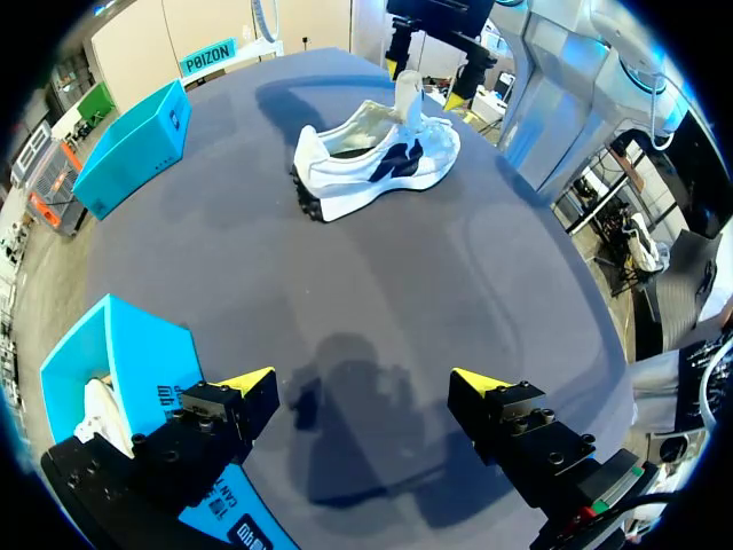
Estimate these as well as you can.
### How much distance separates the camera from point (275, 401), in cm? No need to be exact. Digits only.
10

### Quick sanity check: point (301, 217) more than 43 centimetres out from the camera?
no

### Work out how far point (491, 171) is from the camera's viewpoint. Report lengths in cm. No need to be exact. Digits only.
39

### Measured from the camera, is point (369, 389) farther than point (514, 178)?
no

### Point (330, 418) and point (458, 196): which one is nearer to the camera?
point (330, 418)

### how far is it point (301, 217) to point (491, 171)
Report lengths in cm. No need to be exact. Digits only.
36

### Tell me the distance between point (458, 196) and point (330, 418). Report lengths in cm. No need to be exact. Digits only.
36

